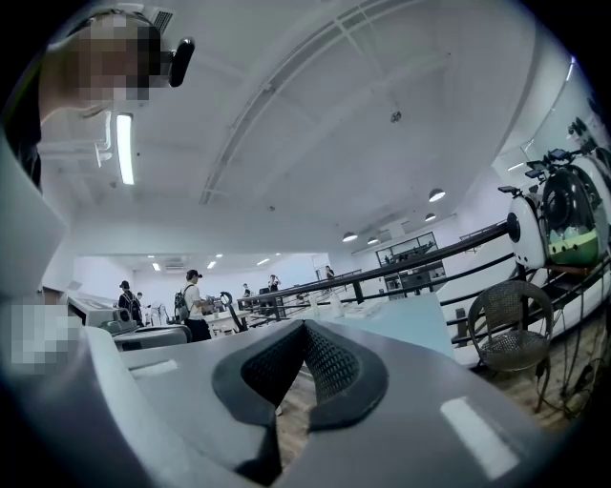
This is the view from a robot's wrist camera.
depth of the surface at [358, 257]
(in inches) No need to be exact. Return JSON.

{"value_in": 261}

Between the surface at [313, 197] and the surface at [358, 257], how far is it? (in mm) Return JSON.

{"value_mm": 3815}

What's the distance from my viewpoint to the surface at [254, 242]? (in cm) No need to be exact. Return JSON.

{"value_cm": 397}

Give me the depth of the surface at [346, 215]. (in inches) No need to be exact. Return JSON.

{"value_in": 230}

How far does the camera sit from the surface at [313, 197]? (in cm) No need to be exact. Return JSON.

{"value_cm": 435}

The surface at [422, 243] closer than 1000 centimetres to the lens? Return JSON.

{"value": true}

